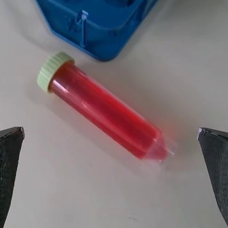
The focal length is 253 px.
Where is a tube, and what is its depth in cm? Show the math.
Location: (103, 109)
Edges: (44, 64), (168, 153)
Apparent size = sqrt((168 - 44)**2 + (153 - 64)**2) = 153 px
Physical size ~ 11.3 cm
Depth = focal length * physical size / apparent size = 253 * 11.3 / 153 = 18.7 cm
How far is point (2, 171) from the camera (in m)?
0.08
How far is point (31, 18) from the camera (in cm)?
23.7
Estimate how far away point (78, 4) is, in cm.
19.0
